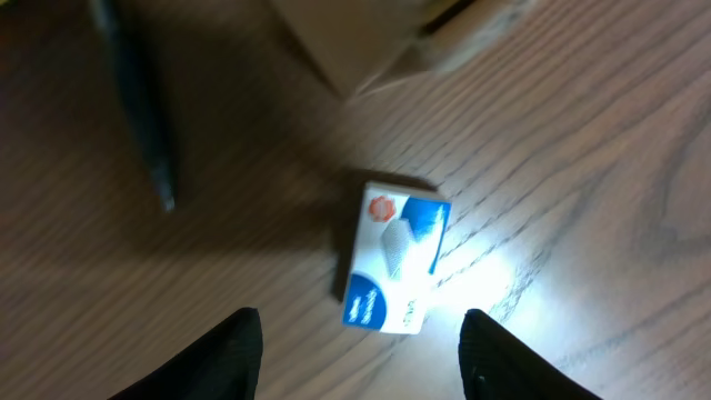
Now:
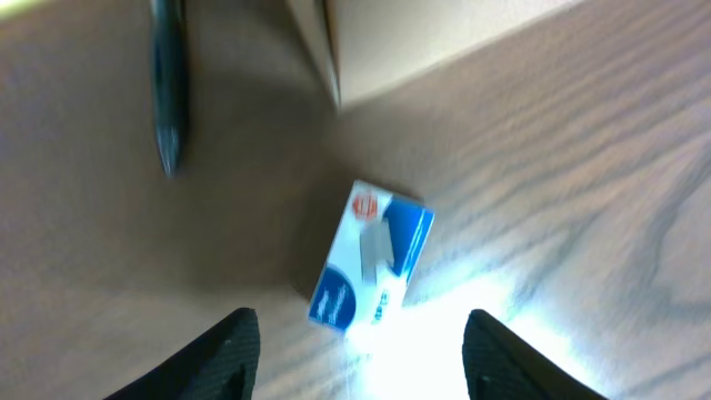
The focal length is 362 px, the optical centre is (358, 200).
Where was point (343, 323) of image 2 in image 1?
[377, 323]
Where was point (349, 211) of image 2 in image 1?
[366, 215]
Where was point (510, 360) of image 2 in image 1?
on the gripper
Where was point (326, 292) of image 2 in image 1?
[356, 297]
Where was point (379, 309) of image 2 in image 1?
[410, 302]
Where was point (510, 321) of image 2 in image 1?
[530, 284]
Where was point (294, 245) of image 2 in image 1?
[314, 251]
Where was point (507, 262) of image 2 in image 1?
[523, 230]
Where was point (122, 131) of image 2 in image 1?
[107, 167]
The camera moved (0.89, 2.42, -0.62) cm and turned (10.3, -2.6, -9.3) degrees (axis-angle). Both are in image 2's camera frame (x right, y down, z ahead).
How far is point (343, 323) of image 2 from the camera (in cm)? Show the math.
In image 1: (377, 323)
Lens distortion: small
Corrected for the turn = (377, 323) rotated by (-10.3, 2.6, 9.3) degrees = (368, 404)
Disparity in y = 404 − 323 = 81 px
Pixels from centre = 404 − 200 = 204 px
Depth = (focal length × move down − pixels from centre × move ahead) ÷ disparity = (362 × 2.42 − 204 × (-0.62)) ÷ 81 = (876.04 − (-126.48)) ÷ 81 = 1002.52 ÷ 81 = 12.4 cm
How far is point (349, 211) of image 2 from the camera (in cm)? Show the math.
In image 1: (366, 215)
Lens distortion: small
Corrected for the turn = (366, 215) rotated by (-10.3, 2.6, 9.3) degrees = (375, 284)
Disparity in y = 284 − 211 = 73 px
Pixels from centre = 284 − 200 = 84 px
Depth = (focal length × move down − pixels from centre × move ahead) ÷ disparity = (362 × 2.42 − 84 × (-0.62)) ÷ 73 = (876.04 − (-52.08)) ÷ 73 = 928.12 ÷ 73 = 12.7 cm
